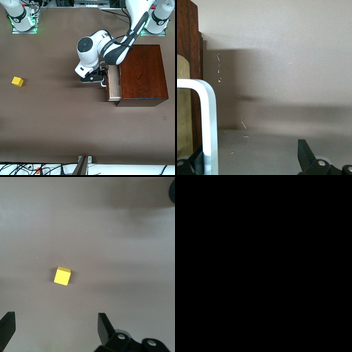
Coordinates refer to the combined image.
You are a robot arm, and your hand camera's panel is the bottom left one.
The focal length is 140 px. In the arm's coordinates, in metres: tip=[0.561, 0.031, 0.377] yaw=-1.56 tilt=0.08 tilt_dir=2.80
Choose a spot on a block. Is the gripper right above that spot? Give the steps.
Block: at (61, 276)
Where the gripper would land: (66, 261)
Gap right in the image ~ -0.015 m
Gap up in the image ~ -0.046 m
Image right, in the arm's axes = (cos(yaw), sin(yaw)) = (cos(-1.56), sin(-1.56)) = (0.011, -1.000)
Image up, in the arm's axes = (-sin(yaw), cos(yaw)) = (1.000, 0.011)
Move = gap right * image right + gap up * image up = -0.015 * (0.011, -1.000) + (-0.046) * (1.000, 0.011) = (-0.046, 0.014) m
Target = tip + move = (0.561, 0.031) + (-0.046, 0.014) = (0.515, 0.045) m
Distance to move = sqrt((-0.046)**2 + 0.014**2) = 0.048 m
Lined up (within 0.02 m)? 0.048 >= 0.02, so no
